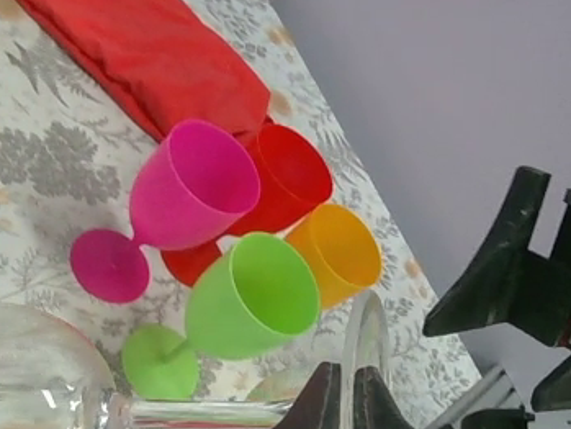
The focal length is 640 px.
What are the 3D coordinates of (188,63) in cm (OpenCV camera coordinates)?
(-10.8, -17.1, 76.1)

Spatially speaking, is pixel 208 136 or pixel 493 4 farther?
pixel 493 4

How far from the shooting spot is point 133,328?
0.571 metres

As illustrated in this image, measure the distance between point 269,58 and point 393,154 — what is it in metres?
0.240

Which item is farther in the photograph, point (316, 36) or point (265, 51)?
point (316, 36)

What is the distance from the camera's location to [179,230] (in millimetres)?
489

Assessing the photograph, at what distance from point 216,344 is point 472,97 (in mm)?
619

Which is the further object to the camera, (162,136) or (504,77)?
(504,77)

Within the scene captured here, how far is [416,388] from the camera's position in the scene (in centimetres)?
78.5

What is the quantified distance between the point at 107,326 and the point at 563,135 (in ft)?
2.110

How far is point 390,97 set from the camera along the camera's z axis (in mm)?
1006

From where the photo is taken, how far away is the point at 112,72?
69.3 centimetres

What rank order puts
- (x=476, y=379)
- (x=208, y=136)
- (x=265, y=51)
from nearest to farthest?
(x=208, y=136), (x=476, y=379), (x=265, y=51)

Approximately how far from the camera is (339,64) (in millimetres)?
1055

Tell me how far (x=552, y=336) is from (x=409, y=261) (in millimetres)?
561

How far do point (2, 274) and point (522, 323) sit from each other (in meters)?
0.396

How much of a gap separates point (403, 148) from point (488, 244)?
64.3 centimetres

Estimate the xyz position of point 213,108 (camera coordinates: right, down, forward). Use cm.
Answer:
(-7.9, -11.7, 74.2)

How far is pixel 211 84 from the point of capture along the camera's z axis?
2.501ft

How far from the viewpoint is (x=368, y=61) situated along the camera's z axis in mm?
1022

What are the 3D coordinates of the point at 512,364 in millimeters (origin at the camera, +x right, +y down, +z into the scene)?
(353, 232, 941)

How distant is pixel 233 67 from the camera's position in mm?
818

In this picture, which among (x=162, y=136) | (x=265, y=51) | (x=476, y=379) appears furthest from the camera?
(x=265, y=51)
